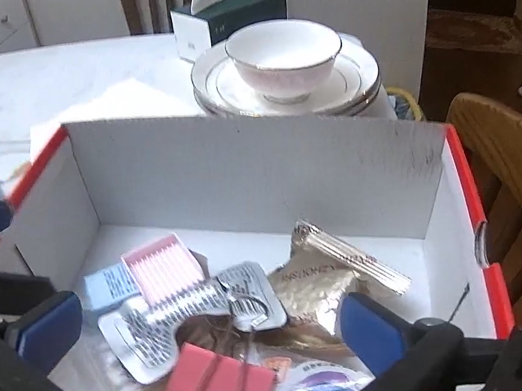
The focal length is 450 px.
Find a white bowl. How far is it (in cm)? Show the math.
Location: (281, 48)
Opposite edges: (233, 61), (334, 61)
Apparent size = 334 - 233 = 101 px
Physical size ≈ 9.3 cm
Depth = focal length * physical size / apparent size = 450 * 9.3 / 101 = 41.4 cm
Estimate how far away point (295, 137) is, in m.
0.296
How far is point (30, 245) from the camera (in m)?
0.283
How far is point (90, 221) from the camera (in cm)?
37.2
